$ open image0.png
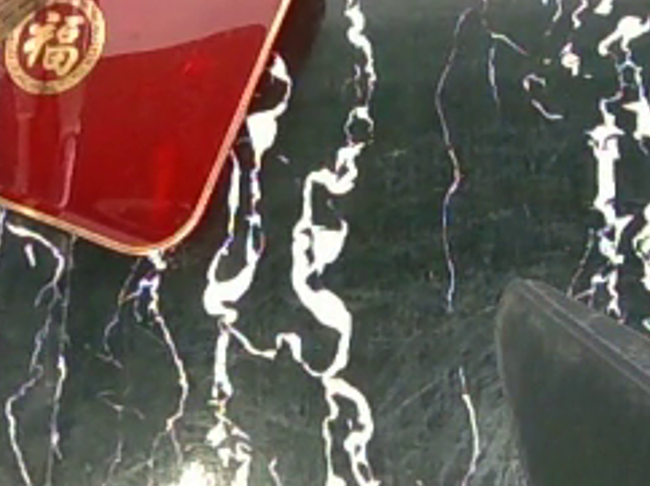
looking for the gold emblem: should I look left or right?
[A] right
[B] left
B
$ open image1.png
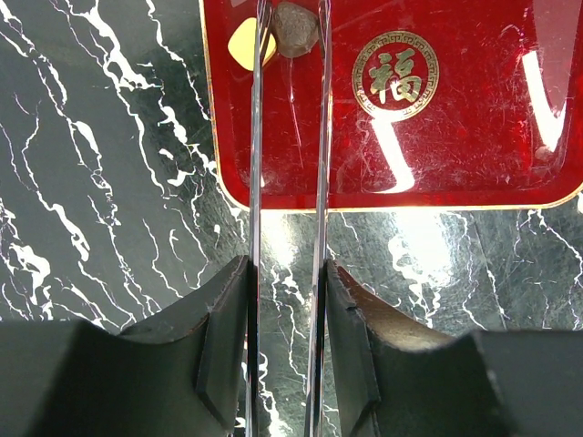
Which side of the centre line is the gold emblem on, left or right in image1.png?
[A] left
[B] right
B
